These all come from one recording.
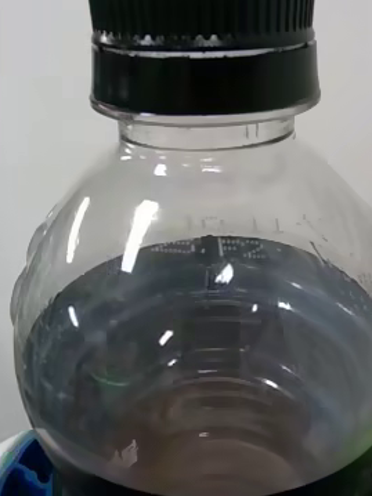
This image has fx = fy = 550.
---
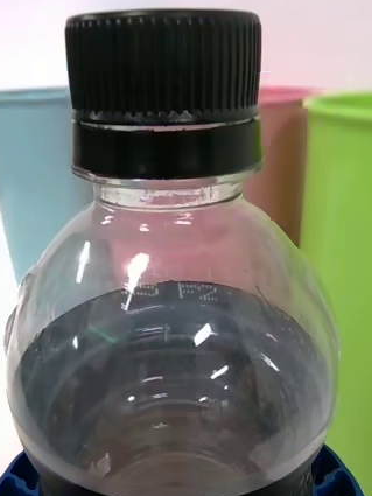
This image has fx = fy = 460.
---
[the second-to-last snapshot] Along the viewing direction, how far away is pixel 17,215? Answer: 0.651 metres
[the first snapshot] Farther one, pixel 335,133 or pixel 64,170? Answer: pixel 64,170
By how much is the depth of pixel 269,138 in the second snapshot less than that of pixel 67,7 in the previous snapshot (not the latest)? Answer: 0.145 metres
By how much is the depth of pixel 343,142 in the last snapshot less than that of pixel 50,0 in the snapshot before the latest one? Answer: 0.236 metres
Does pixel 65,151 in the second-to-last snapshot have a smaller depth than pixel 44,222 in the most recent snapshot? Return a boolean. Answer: false
